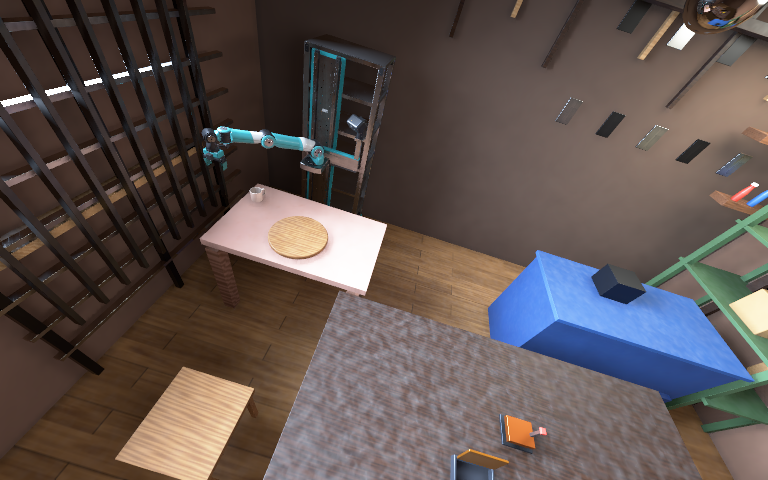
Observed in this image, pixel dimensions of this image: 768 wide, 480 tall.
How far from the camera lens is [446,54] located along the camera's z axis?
6.642 feet

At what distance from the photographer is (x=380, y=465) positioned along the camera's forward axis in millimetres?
1056

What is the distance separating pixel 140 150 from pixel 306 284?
4.724 feet

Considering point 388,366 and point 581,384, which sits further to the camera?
point 581,384

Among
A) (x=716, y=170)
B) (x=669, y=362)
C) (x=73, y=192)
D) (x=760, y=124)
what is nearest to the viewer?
(x=73, y=192)

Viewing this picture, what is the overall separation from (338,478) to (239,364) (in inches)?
46.46

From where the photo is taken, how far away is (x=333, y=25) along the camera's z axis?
204.8 cm

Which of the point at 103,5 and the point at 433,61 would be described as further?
the point at 433,61

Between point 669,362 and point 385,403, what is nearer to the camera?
point 385,403

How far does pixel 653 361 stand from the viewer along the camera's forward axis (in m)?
1.789

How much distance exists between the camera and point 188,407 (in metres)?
1.272

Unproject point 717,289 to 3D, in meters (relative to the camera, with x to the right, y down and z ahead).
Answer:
(2.651, 0.393, 2.153)

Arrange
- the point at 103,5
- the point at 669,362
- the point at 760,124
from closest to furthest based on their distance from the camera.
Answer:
1. the point at 103,5
2. the point at 669,362
3. the point at 760,124

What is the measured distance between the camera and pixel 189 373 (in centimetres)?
136.5

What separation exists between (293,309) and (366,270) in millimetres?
866

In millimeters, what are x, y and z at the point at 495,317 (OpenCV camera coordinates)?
(1018, 708, 2474)

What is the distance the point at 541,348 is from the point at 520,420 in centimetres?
87.4

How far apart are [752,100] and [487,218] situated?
1.898 m

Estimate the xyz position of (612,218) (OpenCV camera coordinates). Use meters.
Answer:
(2.205, -0.207, 2.614)

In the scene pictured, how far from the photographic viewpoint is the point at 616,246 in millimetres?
2808

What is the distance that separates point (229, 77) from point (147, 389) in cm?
218.2

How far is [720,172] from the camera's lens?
2162mm

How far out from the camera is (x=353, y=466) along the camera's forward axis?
103.5 centimetres
